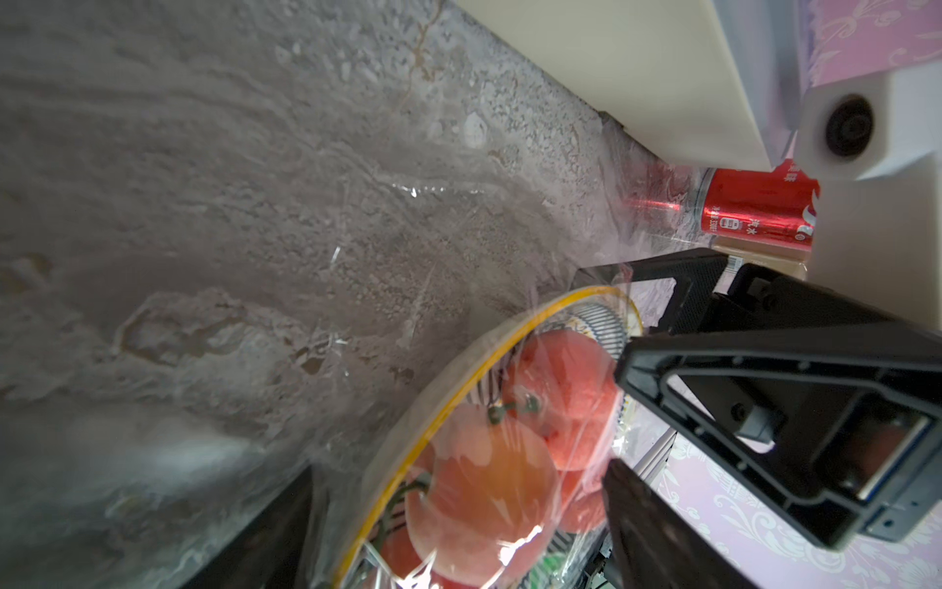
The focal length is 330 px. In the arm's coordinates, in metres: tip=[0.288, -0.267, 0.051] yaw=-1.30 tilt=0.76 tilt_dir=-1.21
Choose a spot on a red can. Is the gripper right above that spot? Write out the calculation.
Red can: at (750, 205)
Going straight down, the gripper lands at: (468, 476)
Offset right in the image ≈ 0.311 m
Offset up in the image ≈ 0.034 m
Image right, in the arm's axes = (cos(yaw), sin(yaw)) = (cos(-1.30), sin(-1.30)) = (0.267, -0.964)
Image up, in the arm's axes = (-sin(yaw), cos(yaw)) = (0.964, 0.267)
Move = offset right · image right + offset up · image up = 0.311 · (0.267, -0.964) + 0.034 · (0.964, 0.267) = (0.116, -0.291) m
New position = tip + move = (0.288, -0.267) + (0.116, -0.291) = (0.404, -0.558) m
Distance to move = √(0.116² + (-0.291)²) = 0.313 m
Lined up (within 0.02 m)? 0.313 ≥ 0.02, so no
